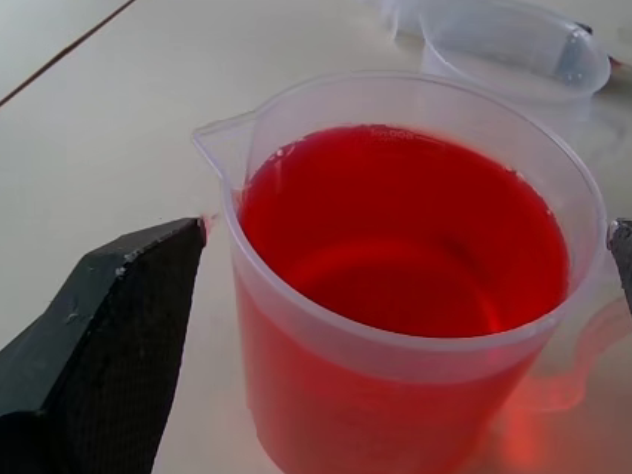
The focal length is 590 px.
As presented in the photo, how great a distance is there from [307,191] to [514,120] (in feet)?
0.209

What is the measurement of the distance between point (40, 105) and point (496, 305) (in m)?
0.241

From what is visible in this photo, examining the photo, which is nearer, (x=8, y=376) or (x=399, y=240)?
(x=8, y=376)

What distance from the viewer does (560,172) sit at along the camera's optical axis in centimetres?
15.1

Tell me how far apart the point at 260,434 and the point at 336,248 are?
64 mm

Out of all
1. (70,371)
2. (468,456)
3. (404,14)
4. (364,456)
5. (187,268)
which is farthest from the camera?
(404,14)

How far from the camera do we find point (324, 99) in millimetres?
164

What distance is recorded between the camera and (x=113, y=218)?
0.815 feet

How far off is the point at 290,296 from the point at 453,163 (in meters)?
0.081

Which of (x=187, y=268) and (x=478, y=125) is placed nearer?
(x=187, y=268)

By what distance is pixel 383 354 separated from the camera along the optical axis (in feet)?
0.377

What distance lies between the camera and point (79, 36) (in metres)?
0.341

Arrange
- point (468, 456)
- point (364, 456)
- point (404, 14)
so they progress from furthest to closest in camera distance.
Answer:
point (404, 14), point (468, 456), point (364, 456)

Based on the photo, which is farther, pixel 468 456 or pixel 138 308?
pixel 468 456

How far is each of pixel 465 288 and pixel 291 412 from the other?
0.246ft

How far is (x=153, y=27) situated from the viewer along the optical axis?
355mm

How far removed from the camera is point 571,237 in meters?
0.145

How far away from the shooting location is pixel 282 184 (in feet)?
0.542

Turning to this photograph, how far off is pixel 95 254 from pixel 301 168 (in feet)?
0.312

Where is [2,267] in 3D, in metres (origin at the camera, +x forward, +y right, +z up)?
(0.228, -0.119, -0.011)

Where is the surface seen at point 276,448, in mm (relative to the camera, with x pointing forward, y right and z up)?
(176, -11, -62)

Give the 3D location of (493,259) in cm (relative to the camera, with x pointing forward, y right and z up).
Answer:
(17.8, 5.5, -0.7)

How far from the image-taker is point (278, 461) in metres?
0.183
